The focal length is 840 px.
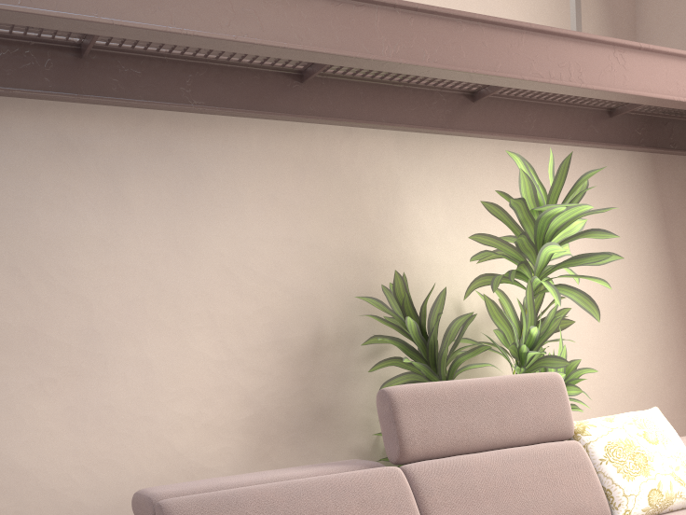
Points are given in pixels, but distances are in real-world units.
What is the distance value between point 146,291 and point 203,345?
296 mm

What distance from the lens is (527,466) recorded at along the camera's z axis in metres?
2.85

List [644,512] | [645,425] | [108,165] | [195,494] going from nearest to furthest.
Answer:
1. [195,494]
2. [644,512]
3. [645,425]
4. [108,165]

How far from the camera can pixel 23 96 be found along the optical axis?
3264mm

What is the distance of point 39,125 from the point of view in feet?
10.8

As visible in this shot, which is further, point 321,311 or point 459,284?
point 459,284

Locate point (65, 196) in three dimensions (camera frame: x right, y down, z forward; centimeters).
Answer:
(-100, -20, 329)

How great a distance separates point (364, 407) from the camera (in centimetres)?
374

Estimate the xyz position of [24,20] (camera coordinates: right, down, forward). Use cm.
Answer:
(-87, -62, 264)

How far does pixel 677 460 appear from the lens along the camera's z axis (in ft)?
10.1

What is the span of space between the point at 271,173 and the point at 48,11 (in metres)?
1.22

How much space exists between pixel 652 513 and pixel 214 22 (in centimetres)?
220

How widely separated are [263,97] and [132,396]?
1310 millimetres

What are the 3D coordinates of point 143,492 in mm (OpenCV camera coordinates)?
(-606, 689, 2490)

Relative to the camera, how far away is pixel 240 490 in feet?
7.92

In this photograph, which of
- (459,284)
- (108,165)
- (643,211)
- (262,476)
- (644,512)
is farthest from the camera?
(643,211)

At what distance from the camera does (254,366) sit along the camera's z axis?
11.6 ft

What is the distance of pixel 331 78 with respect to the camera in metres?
3.86

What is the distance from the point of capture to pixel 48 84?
10.9 feet

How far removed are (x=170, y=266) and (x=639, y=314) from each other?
2576mm

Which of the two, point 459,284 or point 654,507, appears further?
point 459,284

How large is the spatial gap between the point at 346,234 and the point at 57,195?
1.18 meters

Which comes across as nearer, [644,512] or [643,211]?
[644,512]
